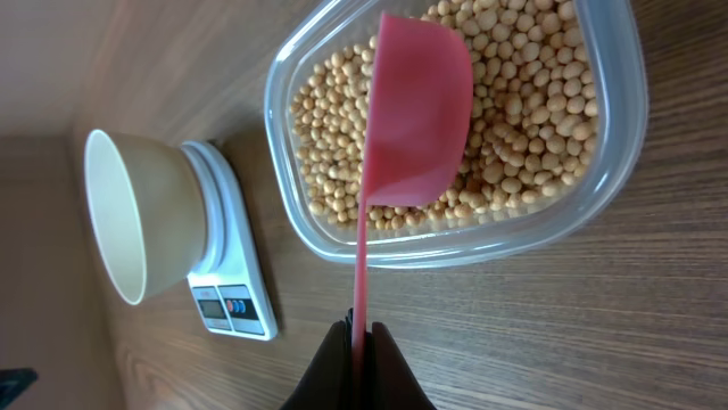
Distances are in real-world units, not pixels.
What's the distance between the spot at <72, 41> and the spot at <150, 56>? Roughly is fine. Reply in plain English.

Approximately 25cm.

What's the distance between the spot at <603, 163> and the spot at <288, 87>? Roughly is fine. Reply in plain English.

Approximately 15cm.

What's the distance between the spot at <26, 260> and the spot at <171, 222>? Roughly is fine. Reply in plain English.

Approximately 88cm.

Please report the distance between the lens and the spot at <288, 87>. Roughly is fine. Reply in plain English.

20cm or so.

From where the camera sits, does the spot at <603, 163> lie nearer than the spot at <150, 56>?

yes

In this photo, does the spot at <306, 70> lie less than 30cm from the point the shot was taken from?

yes

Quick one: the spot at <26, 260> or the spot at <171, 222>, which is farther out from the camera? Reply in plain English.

The spot at <26, 260> is deeper.

